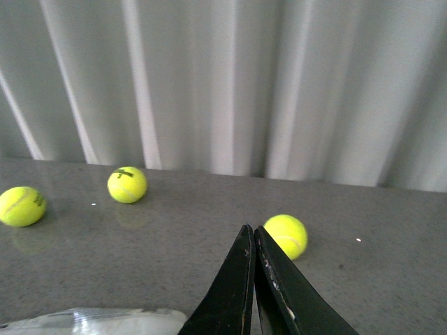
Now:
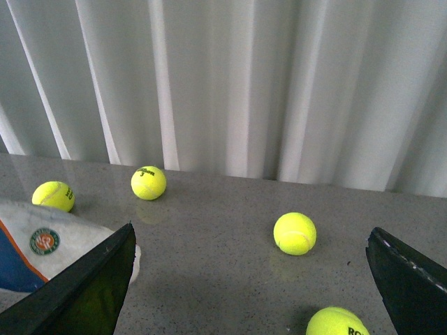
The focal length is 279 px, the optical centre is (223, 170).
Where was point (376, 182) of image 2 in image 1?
[368, 177]
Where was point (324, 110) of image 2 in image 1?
[313, 103]
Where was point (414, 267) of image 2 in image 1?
on the gripper
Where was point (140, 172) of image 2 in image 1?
[117, 174]
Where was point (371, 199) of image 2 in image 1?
[363, 196]
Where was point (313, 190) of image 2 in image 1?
[302, 187]
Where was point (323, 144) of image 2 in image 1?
[313, 138]
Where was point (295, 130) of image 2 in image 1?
[283, 124]
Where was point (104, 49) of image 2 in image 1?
[72, 39]
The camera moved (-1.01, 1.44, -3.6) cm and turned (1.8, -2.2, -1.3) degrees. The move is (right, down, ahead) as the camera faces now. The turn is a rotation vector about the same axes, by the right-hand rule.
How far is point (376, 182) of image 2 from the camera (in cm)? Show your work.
Same point in image 1: (368, 177)
Lens distortion: small
Corrected for the turn = (368, 177) rotated by (-1.8, 2.2, 1.3) degrees = (382, 190)
Disparity in y = 190 - 182 = 8 px, too small to triangulate
Depth: about 63.8 cm
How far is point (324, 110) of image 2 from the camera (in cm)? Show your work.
Same point in image 1: (313, 103)
Lens distortion: small
Corrected for the turn = (313, 103) rotated by (-1.8, 2.2, 1.3) degrees = (326, 114)
Disparity in y = 114 - 110 = 4 px, too small to triangulate
Depth: about 56.8 cm
